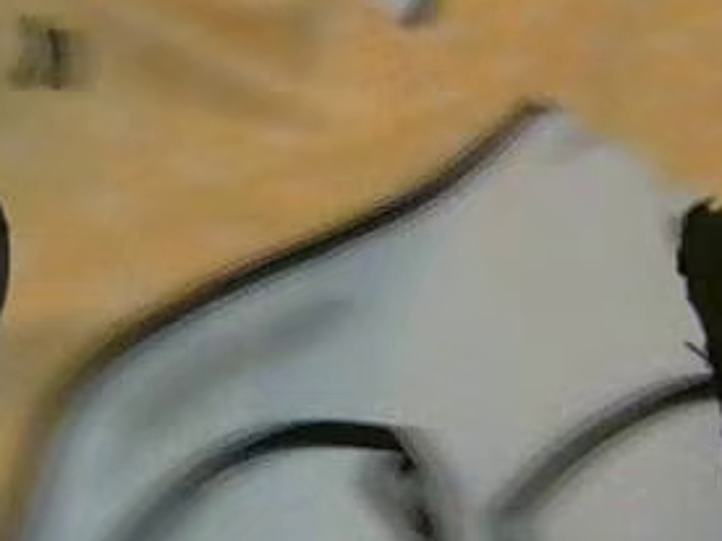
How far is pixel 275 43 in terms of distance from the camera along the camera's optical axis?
0.305 m

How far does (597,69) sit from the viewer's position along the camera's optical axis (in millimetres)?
349

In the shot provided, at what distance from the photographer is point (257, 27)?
305 mm

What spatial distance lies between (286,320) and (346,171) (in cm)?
5.1

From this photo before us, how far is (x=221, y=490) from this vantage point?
22.7 centimetres

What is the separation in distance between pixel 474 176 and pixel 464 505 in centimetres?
8.7

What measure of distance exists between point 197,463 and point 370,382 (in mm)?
45

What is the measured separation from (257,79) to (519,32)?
10.7 centimetres

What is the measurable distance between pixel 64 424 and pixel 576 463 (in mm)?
115

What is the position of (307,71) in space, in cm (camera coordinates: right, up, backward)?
(-1.6, 5.8, -30.4)

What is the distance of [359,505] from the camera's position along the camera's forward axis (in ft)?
0.777

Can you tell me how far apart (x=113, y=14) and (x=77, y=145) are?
0.049 m

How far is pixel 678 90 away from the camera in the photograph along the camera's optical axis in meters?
0.348

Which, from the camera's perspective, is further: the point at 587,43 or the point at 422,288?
the point at 587,43

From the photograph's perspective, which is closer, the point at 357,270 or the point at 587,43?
the point at 357,270

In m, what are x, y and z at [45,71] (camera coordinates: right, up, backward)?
(-0.079, 0.049, -0.256)

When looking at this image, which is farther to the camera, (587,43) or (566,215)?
(587,43)

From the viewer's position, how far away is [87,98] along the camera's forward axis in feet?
0.854

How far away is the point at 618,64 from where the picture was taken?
351mm

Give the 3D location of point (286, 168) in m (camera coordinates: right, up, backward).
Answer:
(-0.020, 0.027, -0.273)

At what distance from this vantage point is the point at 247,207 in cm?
26.0
